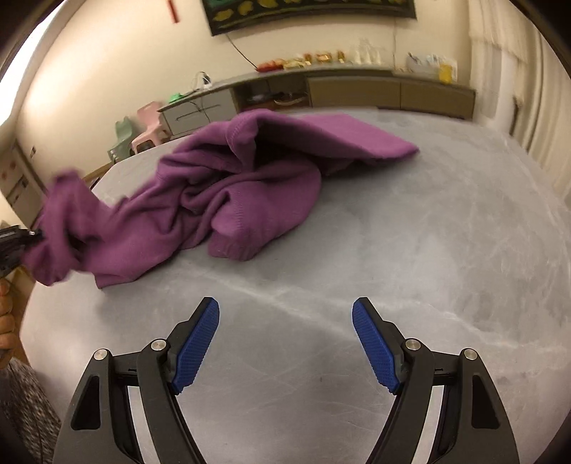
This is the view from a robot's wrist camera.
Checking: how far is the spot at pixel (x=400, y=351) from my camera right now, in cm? Close to 6.2 centimetres.
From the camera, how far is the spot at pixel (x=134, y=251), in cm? The camera is 17.7 centimetres from the spot at pixel (x=134, y=251).
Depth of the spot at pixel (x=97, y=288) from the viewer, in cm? 19.2 centimetres, roughly.
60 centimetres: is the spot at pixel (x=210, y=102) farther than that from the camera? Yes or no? yes
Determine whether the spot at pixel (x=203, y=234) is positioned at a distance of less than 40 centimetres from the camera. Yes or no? yes
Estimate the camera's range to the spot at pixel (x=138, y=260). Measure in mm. Its depth is about 179 millimetres.
